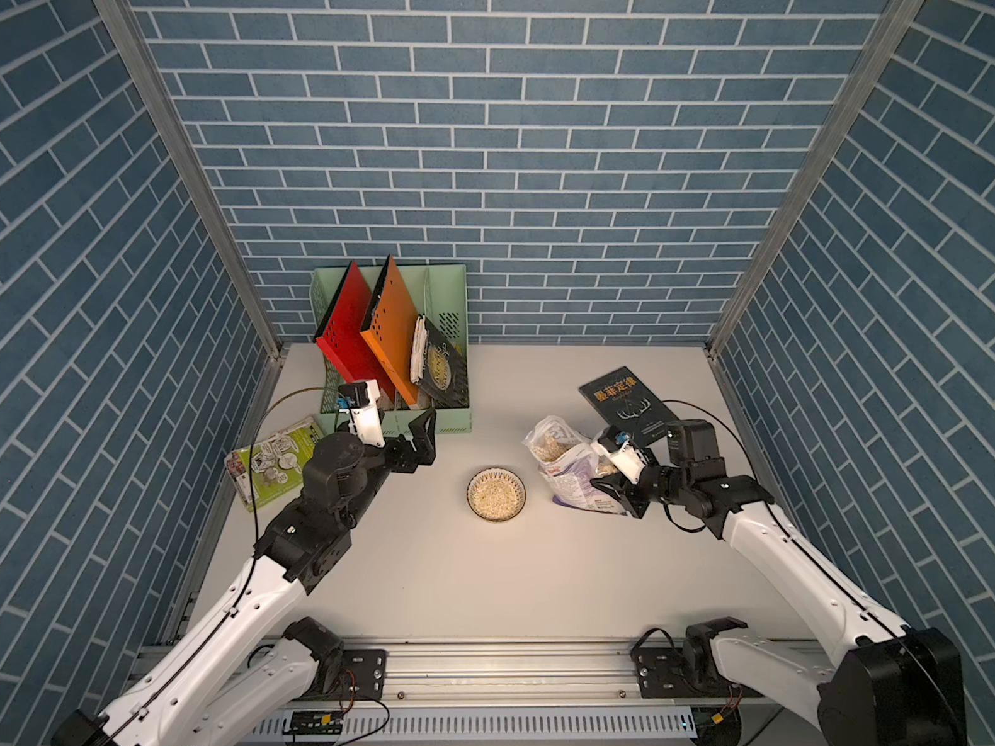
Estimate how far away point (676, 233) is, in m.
1.018
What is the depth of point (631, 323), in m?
1.226
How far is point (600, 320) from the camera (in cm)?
121.0
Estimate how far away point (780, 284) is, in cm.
102.2
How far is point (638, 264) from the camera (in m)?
1.077
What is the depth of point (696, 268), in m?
1.088
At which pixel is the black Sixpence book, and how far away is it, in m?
(445, 381), 1.013 m
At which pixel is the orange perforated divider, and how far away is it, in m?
(392, 310), 0.902 m
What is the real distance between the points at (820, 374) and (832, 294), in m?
0.151
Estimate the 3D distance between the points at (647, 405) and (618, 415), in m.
0.077
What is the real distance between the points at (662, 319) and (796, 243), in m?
0.331
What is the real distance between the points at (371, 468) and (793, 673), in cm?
54.2
